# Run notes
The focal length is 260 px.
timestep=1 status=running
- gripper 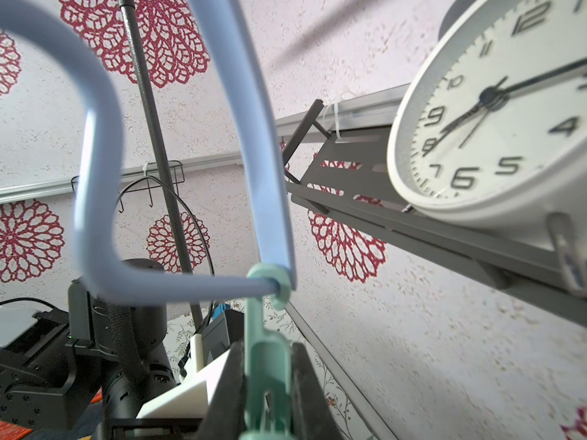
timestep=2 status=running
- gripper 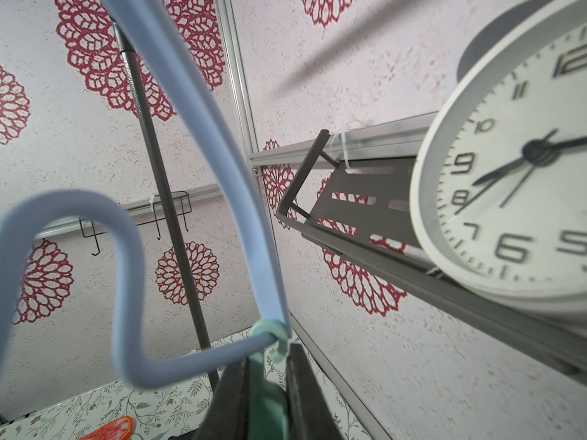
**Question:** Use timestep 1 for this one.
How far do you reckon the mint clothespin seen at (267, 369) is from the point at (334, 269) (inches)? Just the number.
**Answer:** 16.5

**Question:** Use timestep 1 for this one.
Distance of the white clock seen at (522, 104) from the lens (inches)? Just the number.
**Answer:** 4.1

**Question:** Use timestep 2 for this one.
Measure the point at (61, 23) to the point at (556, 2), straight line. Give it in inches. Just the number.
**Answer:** 31.7

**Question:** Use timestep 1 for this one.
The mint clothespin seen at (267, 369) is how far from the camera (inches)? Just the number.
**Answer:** 3.0

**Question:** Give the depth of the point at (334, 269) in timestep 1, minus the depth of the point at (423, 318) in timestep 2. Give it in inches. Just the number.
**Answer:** 6.2

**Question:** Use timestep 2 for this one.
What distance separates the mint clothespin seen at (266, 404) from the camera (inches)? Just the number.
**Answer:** 2.7

